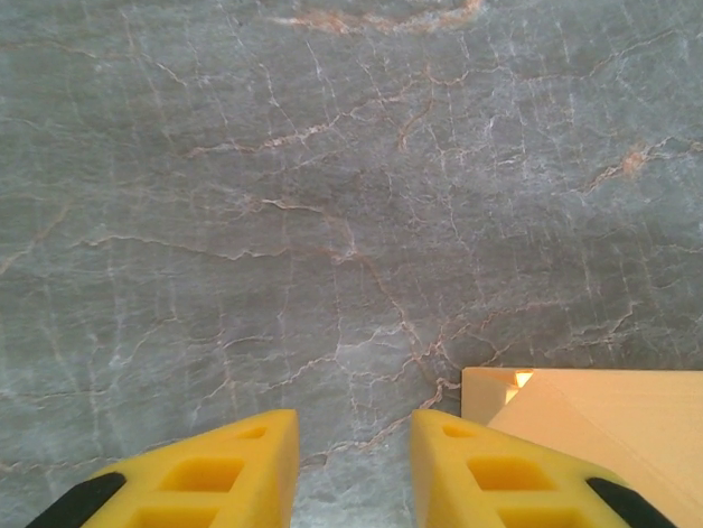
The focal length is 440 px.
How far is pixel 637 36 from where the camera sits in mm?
234

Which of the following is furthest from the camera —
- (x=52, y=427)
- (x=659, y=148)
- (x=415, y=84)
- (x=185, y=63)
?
(x=659, y=148)

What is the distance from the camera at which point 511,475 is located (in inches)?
2.81

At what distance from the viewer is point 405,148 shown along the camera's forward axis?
192mm

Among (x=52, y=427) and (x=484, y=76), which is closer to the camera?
(x=52, y=427)

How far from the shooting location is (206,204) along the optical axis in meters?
0.168

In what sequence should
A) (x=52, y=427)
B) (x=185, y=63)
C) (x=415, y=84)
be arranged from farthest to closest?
(x=415, y=84) → (x=185, y=63) → (x=52, y=427)

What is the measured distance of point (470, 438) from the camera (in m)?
0.076

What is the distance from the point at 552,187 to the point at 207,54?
0.164 m

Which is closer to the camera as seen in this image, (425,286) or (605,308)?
(425,286)

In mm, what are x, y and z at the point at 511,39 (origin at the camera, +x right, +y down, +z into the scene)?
(78, -109, 214)

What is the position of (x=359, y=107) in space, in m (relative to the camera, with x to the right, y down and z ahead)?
(0.004, -0.067, 0.189)

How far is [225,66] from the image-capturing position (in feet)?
0.580

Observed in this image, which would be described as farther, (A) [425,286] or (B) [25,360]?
(A) [425,286]

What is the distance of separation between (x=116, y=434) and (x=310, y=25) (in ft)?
0.583

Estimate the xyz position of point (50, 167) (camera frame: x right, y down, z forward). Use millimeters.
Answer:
(-108, -35, 156)

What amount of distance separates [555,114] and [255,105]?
14.3 centimetres

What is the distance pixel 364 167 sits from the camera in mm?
186

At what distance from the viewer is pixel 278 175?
177 mm

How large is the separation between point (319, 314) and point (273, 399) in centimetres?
3.6

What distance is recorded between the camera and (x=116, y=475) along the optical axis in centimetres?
6.4

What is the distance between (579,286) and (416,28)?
0.141 meters

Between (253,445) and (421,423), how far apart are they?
31mm
